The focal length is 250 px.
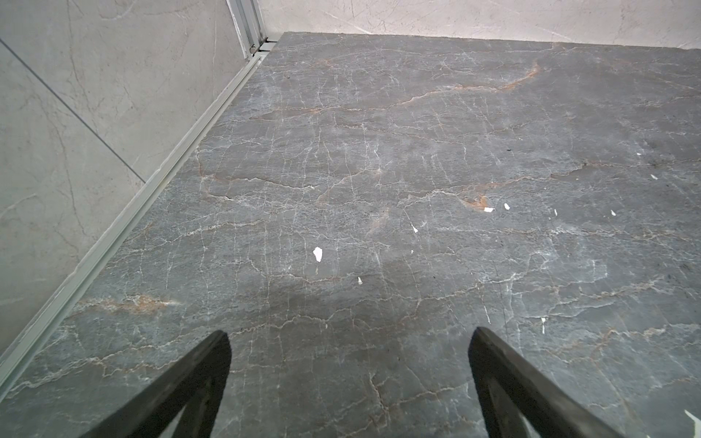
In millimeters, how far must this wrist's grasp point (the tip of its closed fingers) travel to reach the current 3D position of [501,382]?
51

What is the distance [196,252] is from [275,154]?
100 millimetres

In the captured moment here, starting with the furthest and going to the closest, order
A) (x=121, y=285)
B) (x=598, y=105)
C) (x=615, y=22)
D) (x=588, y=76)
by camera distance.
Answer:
(x=615, y=22) > (x=588, y=76) > (x=598, y=105) > (x=121, y=285)

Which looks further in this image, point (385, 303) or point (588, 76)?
point (588, 76)

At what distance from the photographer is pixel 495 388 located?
0.079m

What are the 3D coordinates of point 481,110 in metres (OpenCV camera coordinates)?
(0.132, -0.093, 0.246)

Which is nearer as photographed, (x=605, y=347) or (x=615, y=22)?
(x=605, y=347)

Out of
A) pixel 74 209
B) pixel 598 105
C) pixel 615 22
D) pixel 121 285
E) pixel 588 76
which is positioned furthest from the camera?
pixel 615 22

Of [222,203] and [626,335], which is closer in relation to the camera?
[626,335]

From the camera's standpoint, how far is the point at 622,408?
0.118m

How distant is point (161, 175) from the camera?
25.9 cm

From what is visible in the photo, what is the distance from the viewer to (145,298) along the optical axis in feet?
0.523

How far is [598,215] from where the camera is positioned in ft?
0.573

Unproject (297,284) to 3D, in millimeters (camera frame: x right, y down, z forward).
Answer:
(-34, 45, 159)

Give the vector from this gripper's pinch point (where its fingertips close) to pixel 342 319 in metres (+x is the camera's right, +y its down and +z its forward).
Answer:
(-0.005, 0.011, 0.051)

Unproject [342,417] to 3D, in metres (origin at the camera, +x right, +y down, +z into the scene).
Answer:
(-0.004, 0.096, 0.121)

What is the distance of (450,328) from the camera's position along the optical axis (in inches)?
5.52

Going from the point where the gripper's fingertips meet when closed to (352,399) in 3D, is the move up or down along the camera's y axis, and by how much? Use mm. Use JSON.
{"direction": "down", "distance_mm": 40}

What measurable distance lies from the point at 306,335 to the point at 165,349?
8.2cm

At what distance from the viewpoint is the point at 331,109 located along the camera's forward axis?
0.260m

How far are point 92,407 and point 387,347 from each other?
15.8 centimetres

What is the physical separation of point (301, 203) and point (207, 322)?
0.313ft

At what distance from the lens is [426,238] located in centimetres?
17.2

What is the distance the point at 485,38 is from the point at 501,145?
0.210 m

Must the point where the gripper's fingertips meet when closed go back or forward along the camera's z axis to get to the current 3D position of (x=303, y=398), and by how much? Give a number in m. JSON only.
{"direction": "forward", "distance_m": 0.031}

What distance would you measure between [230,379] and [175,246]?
0.325 feet

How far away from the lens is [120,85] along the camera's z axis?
0.796 ft
